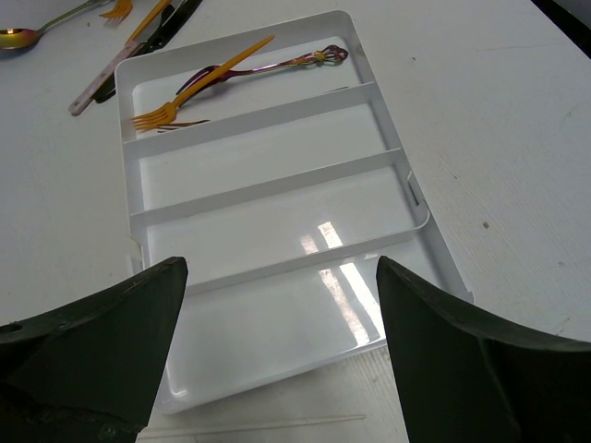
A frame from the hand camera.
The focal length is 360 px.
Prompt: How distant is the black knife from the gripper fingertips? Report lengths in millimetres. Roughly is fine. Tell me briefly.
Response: Something like 425 mm.

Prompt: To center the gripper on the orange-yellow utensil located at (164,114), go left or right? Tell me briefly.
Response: Left.

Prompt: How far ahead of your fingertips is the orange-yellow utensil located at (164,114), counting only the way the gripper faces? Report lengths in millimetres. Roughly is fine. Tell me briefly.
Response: The orange-yellow utensil located at (164,114) is 267 mm ahead.

